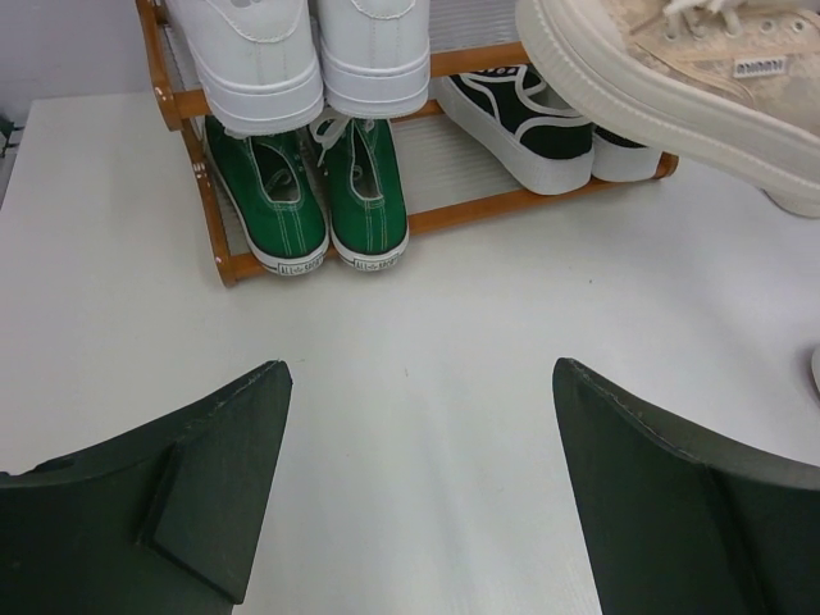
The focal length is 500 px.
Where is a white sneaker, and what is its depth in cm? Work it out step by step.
Location: (374, 39)
Edge pixels: (323, 58), (428, 58)
Span in pixels = 428 − 323 = 105 px
Physical span ≈ 6.8 cm
Distance = focal length × physical span / span in pixels = 500 × 6.8 / 105 = 32.4 cm
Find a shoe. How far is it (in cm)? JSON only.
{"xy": [260, 169], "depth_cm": 41.6}
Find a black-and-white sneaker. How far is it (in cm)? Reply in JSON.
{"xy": [622, 159], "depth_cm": 49.2}
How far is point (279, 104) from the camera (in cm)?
30.7
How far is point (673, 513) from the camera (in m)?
0.077
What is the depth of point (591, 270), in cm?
48.7
